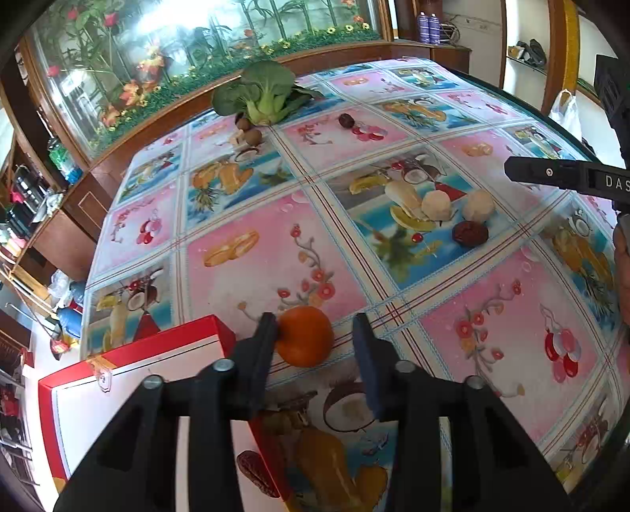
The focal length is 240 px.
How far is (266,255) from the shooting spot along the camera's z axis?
18.6cm

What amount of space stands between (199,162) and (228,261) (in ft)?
0.678

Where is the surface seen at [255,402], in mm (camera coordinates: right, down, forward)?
(-19, 47, 67)

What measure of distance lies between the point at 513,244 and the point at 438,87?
1.271 feet

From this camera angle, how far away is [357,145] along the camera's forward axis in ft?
0.822

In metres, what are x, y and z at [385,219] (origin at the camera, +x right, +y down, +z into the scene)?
(0.055, -0.028, 0.184)

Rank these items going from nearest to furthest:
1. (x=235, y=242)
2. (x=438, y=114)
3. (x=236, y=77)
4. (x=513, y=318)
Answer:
(x=513, y=318), (x=235, y=242), (x=438, y=114), (x=236, y=77)

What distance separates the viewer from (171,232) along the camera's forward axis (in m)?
0.229

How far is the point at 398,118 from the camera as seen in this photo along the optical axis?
0.914 ft

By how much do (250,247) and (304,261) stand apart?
0.050 meters

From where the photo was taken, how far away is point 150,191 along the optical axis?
0.967 ft

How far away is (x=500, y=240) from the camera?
152 millimetres

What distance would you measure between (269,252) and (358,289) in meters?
0.075

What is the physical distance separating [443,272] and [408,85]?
1.355 feet

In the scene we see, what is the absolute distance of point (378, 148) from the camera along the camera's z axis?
24.0 centimetres

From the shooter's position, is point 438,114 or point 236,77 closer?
point 438,114

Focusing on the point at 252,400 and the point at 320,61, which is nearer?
the point at 252,400

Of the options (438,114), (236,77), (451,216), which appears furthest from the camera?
(236,77)

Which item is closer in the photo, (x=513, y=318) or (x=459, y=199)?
(x=513, y=318)

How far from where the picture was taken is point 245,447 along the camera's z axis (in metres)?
0.103

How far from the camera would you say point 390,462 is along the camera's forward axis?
0.298 ft

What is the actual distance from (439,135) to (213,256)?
0.929 feet

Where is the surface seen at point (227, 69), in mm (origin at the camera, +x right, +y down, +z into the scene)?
(-416, -897, 858)
